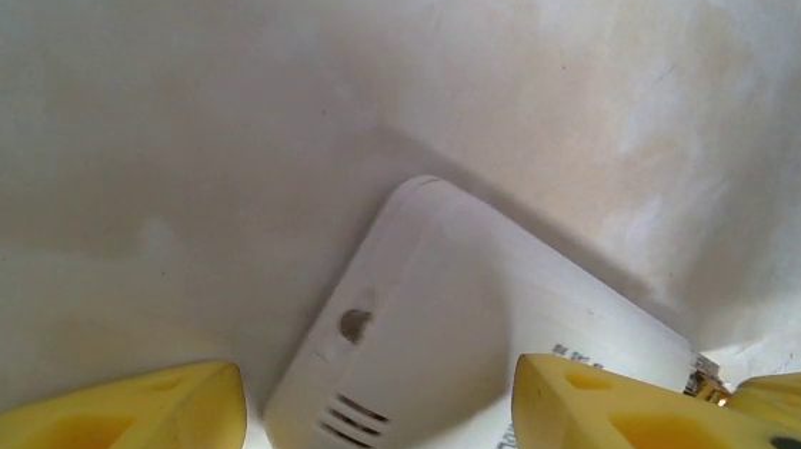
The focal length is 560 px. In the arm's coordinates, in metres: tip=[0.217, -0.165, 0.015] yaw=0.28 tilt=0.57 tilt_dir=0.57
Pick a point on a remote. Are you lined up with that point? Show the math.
Remote: at (449, 327)
Where the gripper would land: (372, 379)
Offset right in the picture ≈ 0.011 m
Offset up in the picture ≈ 0.010 m
Picture right, in the arm's axes = (cos(yaw), sin(yaw)) = (cos(0.28), sin(0.28)) = (0.961, 0.276)
Picture up, in the arm's axes = (-sin(yaw), cos(yaw)) = (-0.276, 0.961)
Move = offset right · picture right + offset up · picture up = 0.011 · (0.961, 0.276) + 0.010 · (-0.276, 0.961) = (0.008, 0.013) m
Goal = tip + move = (0.217, -0.165) + (0.008, 0.013) = (0.225, -0.152) m
Length of the move = √(0.008² + 0.013²) = 0.015 m
Lined up (within 0.02 m)? 0.015 < 0.02, so yes
